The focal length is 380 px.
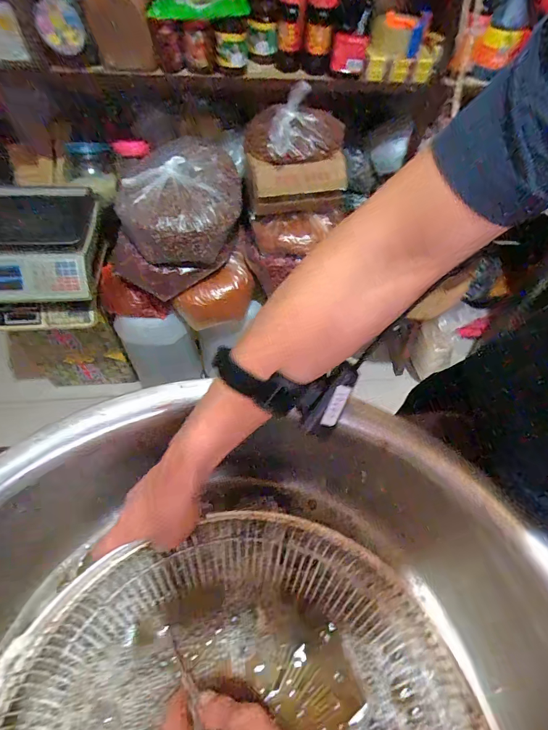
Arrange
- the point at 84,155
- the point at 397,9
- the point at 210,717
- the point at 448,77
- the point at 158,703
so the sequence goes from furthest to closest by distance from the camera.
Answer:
the point at 84,155 > the point at 448,77 > the point at 397,9 > the point at 158,703 > the point at 210,717

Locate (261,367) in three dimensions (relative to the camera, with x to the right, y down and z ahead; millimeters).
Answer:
(-9, 2, 289)

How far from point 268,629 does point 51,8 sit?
3.753ft

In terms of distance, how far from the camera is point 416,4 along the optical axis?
2.573ft

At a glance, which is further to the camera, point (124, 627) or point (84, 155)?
point (84, 155)

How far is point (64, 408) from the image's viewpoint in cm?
138.6

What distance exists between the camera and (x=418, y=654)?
15.39 inches

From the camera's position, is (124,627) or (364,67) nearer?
(124,627)

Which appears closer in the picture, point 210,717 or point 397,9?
point 210,717

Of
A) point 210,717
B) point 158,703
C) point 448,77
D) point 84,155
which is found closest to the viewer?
point 210,717

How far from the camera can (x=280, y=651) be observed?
397mm

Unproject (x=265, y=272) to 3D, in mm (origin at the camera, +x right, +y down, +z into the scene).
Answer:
(-22, -247, 999)

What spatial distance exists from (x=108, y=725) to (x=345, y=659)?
23.7cm

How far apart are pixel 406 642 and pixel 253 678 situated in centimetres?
16.4

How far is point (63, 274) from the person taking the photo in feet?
2.997

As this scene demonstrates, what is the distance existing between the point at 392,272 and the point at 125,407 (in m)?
0.283

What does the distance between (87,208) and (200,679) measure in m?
0.990

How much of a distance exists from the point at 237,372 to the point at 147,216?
69.8 cm

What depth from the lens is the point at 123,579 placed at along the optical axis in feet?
1.343

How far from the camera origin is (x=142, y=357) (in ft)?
3.682

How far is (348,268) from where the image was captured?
26.4cm

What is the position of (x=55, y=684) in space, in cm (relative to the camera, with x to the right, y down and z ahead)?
(-21.3, 31.1, 36.5)

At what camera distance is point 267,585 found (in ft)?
1.393
